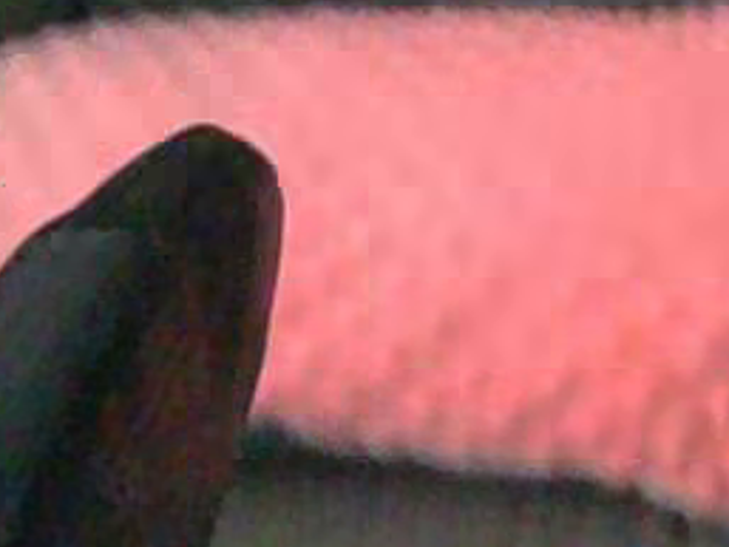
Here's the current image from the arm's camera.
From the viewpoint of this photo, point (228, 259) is 8.9 cm away.
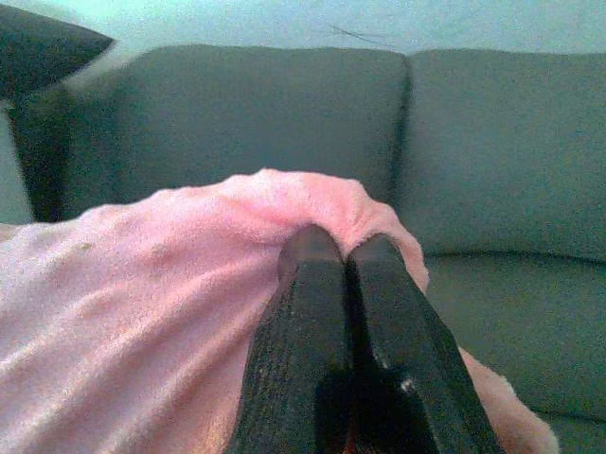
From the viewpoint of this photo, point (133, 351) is 8.2 cm away.
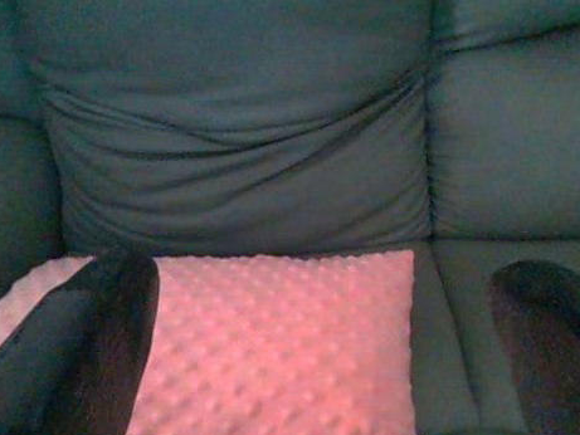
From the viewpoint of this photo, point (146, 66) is 54.8 cm away.
